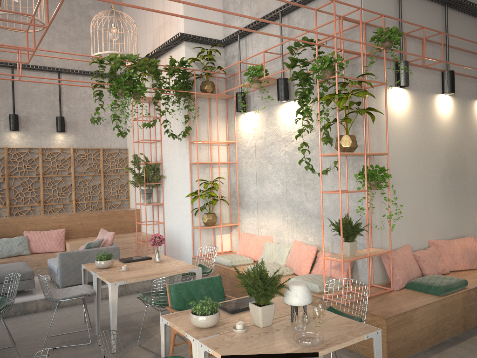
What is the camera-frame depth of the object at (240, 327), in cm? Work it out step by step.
Edge pixels: (232, 327), (247, 327)
Physical span across the line of sight ~ 11.1 cm
Span in the image = 247 - 232 = 15 px
Focal length ~ 410 px
Depth = focal length * physical span / span in the image = 410 * 11.1 / 15 = 303.4 cm
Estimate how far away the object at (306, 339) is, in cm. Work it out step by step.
Edge pixels: (293, 338), (323, 338)
Physical span across the line of sight ~ 21.6 cm
Span in the image = 323 - 293 = 30 px
Depth = focal length * physical span / span in the image = 410 * 21.6 / 30 = 295.2 cm
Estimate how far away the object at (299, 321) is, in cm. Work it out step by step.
Edge pixels: (300, 311), (300, 331)
Physical span across the line of sight ~ 15.1 cm
Span in the image = 331 - 311 = 20 px
Depth = focal length * physical span / span in the image = 410 * 15.1 / 20 = 309.6 cm
